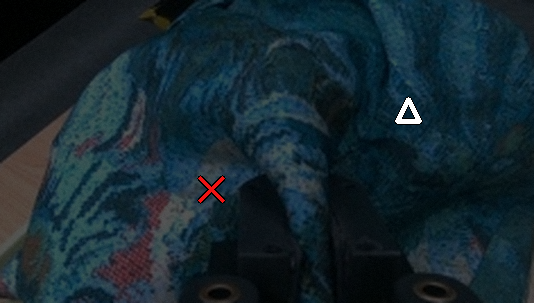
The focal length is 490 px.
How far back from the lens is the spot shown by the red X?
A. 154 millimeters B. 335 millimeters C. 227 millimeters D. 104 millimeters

D

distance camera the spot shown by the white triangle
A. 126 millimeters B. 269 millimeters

A

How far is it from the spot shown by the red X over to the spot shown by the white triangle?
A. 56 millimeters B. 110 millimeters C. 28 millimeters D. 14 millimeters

A

